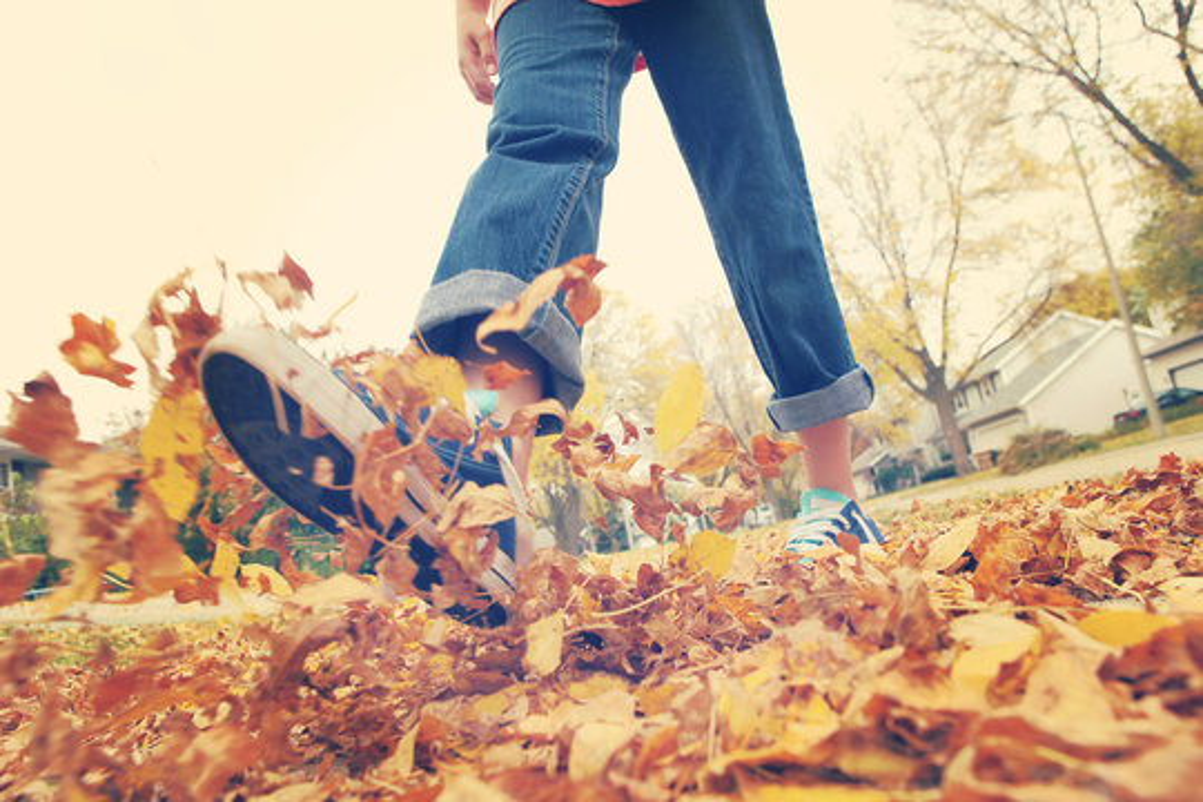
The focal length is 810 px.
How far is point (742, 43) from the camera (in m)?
0.807
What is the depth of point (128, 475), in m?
0.659
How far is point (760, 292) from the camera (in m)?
0.807
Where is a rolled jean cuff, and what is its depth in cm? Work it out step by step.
Location: (533, 335)
Opposite edges: (433, 286), (582, 375)
Size in pixels = √((582 − 433)² + (375 − 286)²) = 174 px
True size ≈ 16.0 cm
Distance from the camera = focal length × true size ÷ size in pixels = 810 × 16.0 ÷ 174 = 74.5 cm
